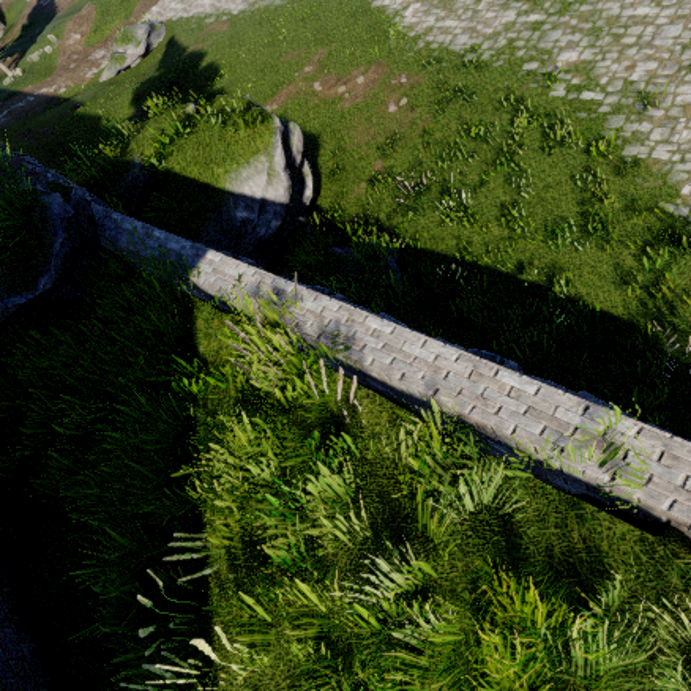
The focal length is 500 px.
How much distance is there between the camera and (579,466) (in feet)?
12.0

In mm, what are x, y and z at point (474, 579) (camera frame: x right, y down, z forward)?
(908, 1665, 3542)

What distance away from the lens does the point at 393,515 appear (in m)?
4.07

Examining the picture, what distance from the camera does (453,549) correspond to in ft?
12.0

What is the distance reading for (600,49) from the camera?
12577 mm

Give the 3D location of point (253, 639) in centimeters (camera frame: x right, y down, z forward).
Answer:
(-75, 238, 398)

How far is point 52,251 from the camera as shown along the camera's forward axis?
6754mm

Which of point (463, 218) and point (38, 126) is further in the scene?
point (38, 126)

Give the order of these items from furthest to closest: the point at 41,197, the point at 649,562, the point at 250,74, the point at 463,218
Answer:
the point at 250,74 → the point at 463,218 → the point at 41,197 → the point at 649,562

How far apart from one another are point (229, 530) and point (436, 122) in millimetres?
12791

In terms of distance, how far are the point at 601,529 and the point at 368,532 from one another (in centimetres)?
170

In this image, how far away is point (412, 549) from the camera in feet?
12.6

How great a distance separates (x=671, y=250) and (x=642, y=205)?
1.29 meters

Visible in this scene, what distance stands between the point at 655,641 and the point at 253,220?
9.92 meters

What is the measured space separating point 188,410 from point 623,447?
425 centimetres

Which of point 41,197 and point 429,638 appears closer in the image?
point 429,638

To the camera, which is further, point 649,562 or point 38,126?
point 38,126

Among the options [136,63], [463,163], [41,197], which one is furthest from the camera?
[136,63]

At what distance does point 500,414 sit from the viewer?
13.5 feet

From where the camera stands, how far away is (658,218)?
9.75 metres

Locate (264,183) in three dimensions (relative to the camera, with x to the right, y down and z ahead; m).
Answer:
(-1.78, -3.50, 11.06)

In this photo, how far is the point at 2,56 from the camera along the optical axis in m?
38.1

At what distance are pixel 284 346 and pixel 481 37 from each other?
13.8 meters
